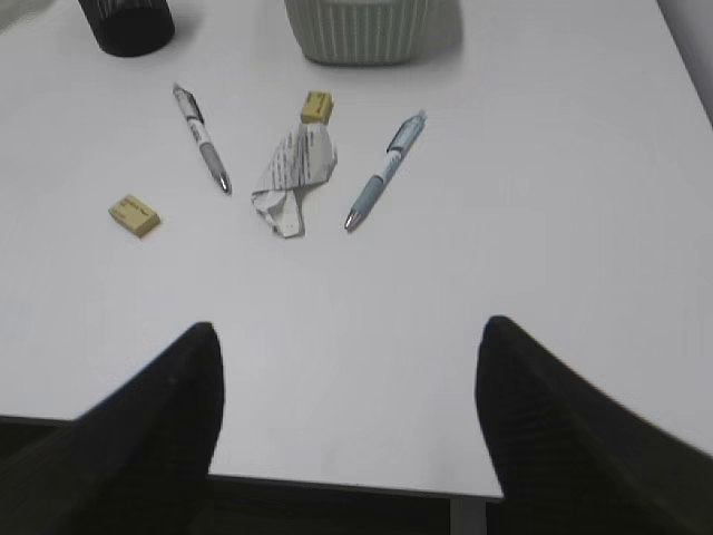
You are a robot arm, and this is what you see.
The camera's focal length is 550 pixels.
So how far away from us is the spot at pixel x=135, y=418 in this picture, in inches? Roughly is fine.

3 in

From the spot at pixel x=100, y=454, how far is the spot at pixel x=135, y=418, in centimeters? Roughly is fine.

1 cm

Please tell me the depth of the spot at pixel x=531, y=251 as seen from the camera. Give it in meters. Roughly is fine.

0.40 m

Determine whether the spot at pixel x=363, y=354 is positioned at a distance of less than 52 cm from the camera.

Yep

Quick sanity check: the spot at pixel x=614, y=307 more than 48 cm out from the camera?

Nope

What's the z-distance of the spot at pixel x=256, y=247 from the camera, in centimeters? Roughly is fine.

40 cm

